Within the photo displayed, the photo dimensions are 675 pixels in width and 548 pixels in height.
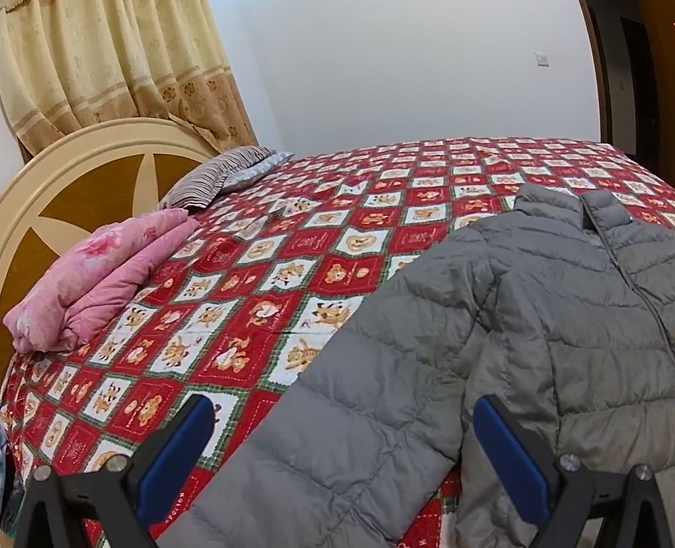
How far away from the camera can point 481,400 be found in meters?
0.100

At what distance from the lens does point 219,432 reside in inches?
9.37

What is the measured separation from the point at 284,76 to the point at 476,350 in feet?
7.915

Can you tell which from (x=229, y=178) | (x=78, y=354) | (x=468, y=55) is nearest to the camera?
(x=78, y=354)

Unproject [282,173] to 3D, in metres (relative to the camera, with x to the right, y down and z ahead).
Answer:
(-0.225, -0.419, 1.231)

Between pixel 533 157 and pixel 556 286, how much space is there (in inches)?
29.16

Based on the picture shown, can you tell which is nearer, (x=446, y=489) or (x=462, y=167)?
(x=446, y=489)

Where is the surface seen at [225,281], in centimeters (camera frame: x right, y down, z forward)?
(-19.1, 1.0, 50.6)

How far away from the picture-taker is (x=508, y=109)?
65.04 inches

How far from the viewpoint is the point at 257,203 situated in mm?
879

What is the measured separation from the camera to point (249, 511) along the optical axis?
155 millimetres

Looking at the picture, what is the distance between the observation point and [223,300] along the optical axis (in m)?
0.447

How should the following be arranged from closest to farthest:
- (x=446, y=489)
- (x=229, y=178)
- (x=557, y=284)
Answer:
(x=446, y=489) → (x=557, y=284) → (x=229, y=178)

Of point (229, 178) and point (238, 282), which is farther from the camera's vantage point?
point (229, 178)

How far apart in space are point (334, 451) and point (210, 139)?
1.678 meters

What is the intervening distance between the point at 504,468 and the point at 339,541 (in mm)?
123

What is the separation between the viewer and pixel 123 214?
3.406ft

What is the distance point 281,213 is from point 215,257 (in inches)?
7.14

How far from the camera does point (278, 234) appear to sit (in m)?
0.587

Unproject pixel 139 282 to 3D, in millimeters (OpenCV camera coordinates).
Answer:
(-440, 8, 589)

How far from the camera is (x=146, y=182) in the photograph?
113.3cm

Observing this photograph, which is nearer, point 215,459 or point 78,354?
point 215,459

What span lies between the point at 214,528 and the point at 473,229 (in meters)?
0.417
